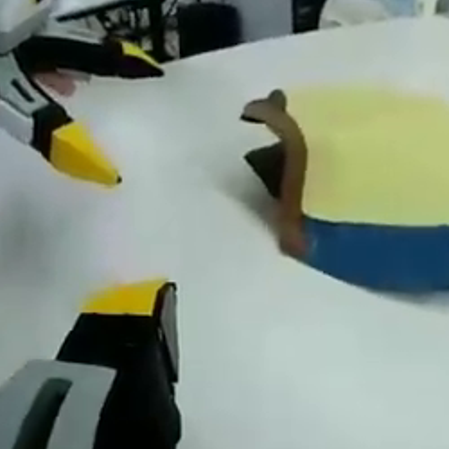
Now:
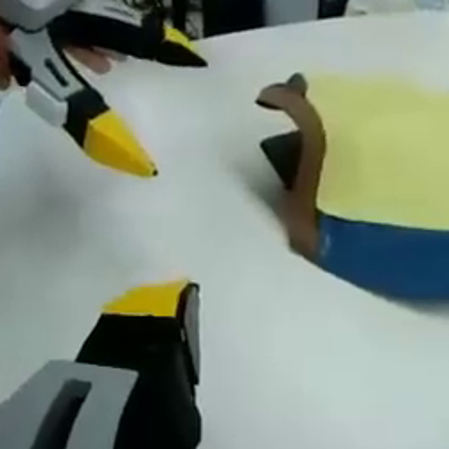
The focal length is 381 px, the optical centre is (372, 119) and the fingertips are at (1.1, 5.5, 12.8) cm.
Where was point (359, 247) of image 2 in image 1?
[345, 247]
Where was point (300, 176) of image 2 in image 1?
[286, 185]
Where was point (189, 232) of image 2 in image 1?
[179, 242]
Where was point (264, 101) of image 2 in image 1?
[248, 116]
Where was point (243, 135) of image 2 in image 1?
[228, 150]
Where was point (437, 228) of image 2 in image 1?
[416, 225]
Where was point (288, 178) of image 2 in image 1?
[274, 187]
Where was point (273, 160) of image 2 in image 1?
[259, 171]
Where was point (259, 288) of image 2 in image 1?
[250, 290]
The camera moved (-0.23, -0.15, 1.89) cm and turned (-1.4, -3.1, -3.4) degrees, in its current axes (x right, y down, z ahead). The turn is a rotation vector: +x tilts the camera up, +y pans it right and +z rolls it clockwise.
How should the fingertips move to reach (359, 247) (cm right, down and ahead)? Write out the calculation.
Match in image 1: (345, 247)
Lens distortion: small
Corrected for the turn = (345, 247) rotated by (1.4, 3.1, 3.4) degrees = (359, 235)
Disparity in y = 235 − 247 = -12 px
Pixels from centre = 235 − 119 = 116 px
Depth = (focal length × move down − pixels from centre × move ahead) / disparity = (381 × (-0.15) − 116 × 1.89) / (-12) = (-57.15 − 219.24) / (-12) = -276.39 / (-12) = 23.0 cm
Right of the camera ≈ -0.9 cm
Down from the camera ≈ 8.1 cm
Offset = (right, down, depth) − fingertips = (-0.9, 8.1, 23.0) − (1.1, 5.5, 12.8) = (-2.0, 2.6, 10.2) cm
Between the fingers? no
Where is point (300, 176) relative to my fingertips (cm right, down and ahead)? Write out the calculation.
Match in image 1: (286, 185)
Lens distortion: small
Corrected for the turn = (286, 185) rotated by (1.4, 3.1, 3.4) degrees = (304, 170)
Disparity in y = 170 − 176 = -6 px, too small to triangulate
Estimated depth ≈ 25.0 cm
Right of the camera = (x − centre x) × depth / focal length = (300 − 372) × 25.0 / 381 = -4.7 cm
Down from the camera = (y − centre y) × depth / focal length = (176 − 119) × 25.0 / 381 = 3.7 cm
Offset = (right, down, depth) − fingertips = (-4.7, 3.7, 25.0) − (1.1, 5.5, 12.8) = (-5.8, -1.8, 12.2) cm
Between the fingers? no
